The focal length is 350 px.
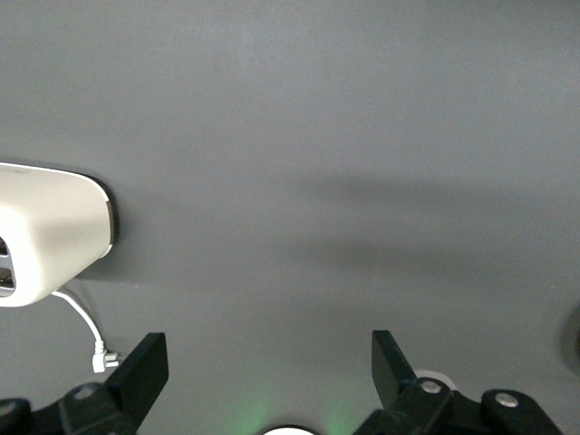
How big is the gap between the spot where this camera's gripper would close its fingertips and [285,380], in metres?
0.504

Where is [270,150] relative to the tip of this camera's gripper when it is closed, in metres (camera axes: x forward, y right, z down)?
(0.315, -0.020, -0.158)

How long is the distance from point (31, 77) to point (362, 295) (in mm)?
561

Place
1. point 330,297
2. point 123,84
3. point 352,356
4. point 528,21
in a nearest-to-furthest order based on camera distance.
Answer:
point 528,21 < point 123,84 < point 330,297 < point 352,356

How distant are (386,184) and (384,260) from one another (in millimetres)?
117

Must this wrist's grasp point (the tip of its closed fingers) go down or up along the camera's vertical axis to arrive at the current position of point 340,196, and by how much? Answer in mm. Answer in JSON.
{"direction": "up", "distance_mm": 98}

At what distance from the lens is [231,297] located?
0.567 meters

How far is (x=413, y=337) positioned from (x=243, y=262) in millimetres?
300

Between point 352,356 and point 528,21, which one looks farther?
point 352,356

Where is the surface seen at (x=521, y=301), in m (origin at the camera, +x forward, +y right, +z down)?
(0.529, 0.347, 0.121)

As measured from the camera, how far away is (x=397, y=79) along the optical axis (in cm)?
43.5

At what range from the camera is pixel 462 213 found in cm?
48.9

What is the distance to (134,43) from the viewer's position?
0.444 m

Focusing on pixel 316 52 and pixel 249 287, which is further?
pixel 249 287

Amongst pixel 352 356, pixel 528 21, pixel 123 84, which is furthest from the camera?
pixel 352 356

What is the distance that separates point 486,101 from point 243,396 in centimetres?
61.1

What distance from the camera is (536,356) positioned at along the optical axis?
56.1 cm

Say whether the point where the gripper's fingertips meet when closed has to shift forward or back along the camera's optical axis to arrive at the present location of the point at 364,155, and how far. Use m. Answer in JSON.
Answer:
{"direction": "forward", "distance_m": 0.307}

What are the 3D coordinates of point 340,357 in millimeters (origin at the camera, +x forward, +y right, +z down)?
(591, 80, 230)

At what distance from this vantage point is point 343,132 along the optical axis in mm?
463

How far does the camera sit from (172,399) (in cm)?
65.6

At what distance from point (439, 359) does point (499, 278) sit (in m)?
0.167

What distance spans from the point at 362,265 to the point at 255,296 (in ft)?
0.578

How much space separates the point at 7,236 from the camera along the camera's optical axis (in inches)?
14.50

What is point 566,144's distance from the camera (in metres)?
0.446

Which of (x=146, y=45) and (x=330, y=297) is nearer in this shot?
(x=146, y=45)

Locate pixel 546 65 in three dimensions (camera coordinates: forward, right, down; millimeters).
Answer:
(417, 304, -186)
